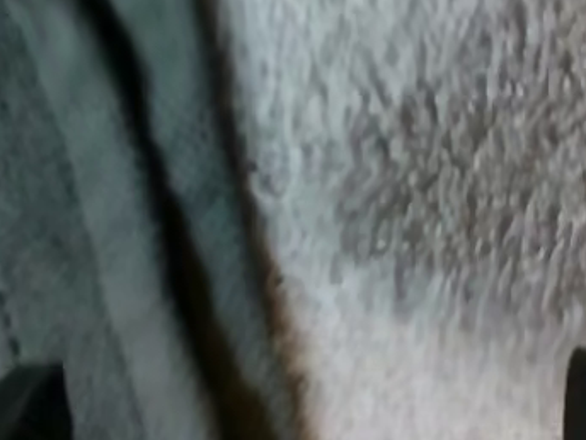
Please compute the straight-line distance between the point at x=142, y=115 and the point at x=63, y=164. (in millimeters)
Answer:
about 20 mm
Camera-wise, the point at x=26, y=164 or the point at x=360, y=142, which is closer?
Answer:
the point at x=360, y=142
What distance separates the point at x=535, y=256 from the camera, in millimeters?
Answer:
about 136 mm
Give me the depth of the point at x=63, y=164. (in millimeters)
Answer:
about 177 mm
